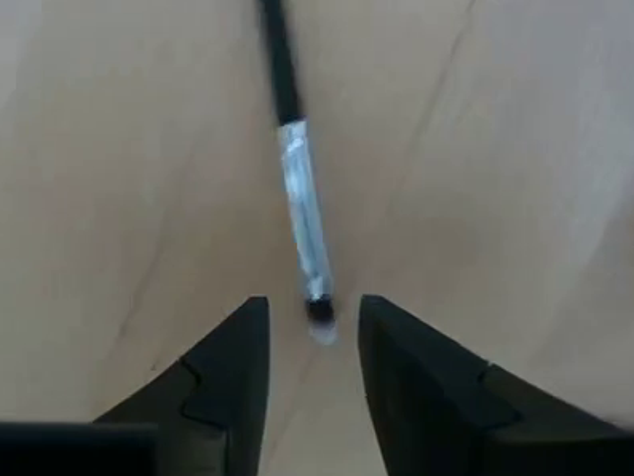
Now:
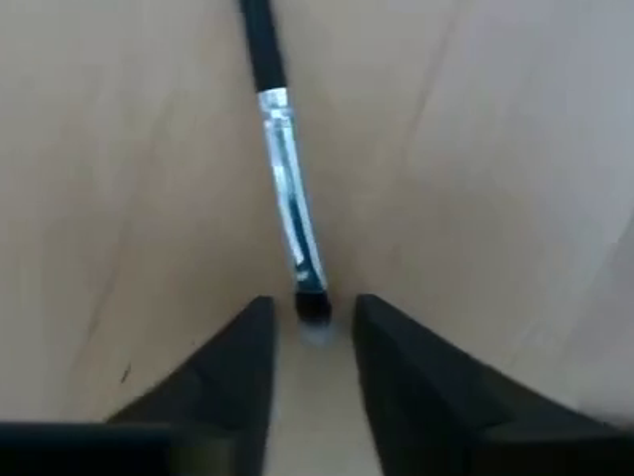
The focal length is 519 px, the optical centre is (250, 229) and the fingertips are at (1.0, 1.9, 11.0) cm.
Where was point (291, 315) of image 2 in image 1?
[299, 317]
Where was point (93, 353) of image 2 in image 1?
[122, 355]
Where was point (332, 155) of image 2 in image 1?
[343, 178]
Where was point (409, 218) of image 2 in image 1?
[407, 235]
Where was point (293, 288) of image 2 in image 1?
[303, 294]
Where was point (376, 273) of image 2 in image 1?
[376, 282]
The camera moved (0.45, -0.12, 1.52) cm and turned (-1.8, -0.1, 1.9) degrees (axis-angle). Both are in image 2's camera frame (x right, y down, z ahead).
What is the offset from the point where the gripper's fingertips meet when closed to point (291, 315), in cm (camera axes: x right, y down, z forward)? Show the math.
Match in image 1: (299, 317)
Lens distortion: small
With the camera's turn undone = (299, 317) rotated by (1.8, 0.1, -1.9) degrees = (302, 299)
Parallax in y = 299 − 315 = -16 px
Pixels from centre = 299 − 229 = 70 px
Depth = (focal length × move down − pixels from centre × move ahead) / parallax = (519 × (-0.12) − 70 × 1.52) / (-16) = (-62.28 − 106.4) / (-16) = -168.68 / (-16) = 10.5 cm
Right of the camera = (x − centre x) × depth / focal length = (291 − 250) × 10.5 / 519 = 0.8 cm
Down from the camera = (y − centre y) × depth / focal length = (315 − 229) × 10.5 / 519 = 1.7 cm
Offset = (right, down, depth) − fingertips = (0.8, 1.7, 10.5) − (1.0, 1.9, 11.0) = (-0.2, -0.2, -0.5) cm
Would the fingertips close on that exact spot? yes
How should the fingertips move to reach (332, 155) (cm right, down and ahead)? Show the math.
Match in image 1: (343, 178)
Lens distortion: small
With the camera's turn undone = (343, 178) rotated by (1.8, 0.1, -1.9) degrees = (342, 158)
Parallax in x = 342 − 332 = 10 px
Pixels from centre = 342 − 250 = 92 px
Depth = (focal length × move right − pixels from centre × move ahead) / parallax = (519 × 0.45 − 92 × 1.52) / 10 = (233.55 − 139.84) / 10 = 93.71 / 10 = 9.4 cm
Right of the camera = (x − centre x) × depth / focal length = (332 − 250) × 9.4 / 519 = 1.5 cm
Down from the camera = (y − centre y) × depth / focal length = (155 − 229) × 9.4 / 519 = -1.3 cm
Offset = (right, down, depth) − fingertips = (1.5, -1.3, 9.4) − (1.0, 1.9, 11.0) = (0.5, -3.2, -1.6) cm
Would the fingertips close on that exact spot? no
